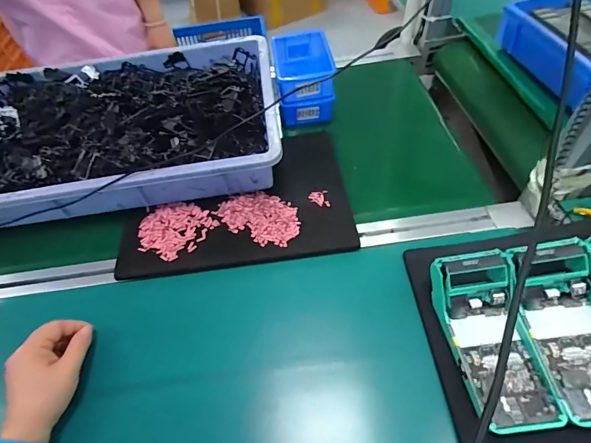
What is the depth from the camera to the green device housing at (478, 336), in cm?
39.7
